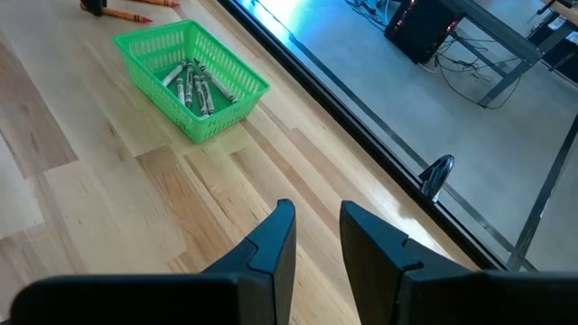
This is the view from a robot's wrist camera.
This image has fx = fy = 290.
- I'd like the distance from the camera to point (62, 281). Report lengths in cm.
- 3.4 cm
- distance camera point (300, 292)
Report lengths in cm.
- 28.6 cm
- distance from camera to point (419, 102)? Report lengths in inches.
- 91.1 in
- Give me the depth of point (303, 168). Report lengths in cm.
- 38.0 cm
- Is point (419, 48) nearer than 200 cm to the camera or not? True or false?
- False
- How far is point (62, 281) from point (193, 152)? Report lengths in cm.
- 31.8 cm
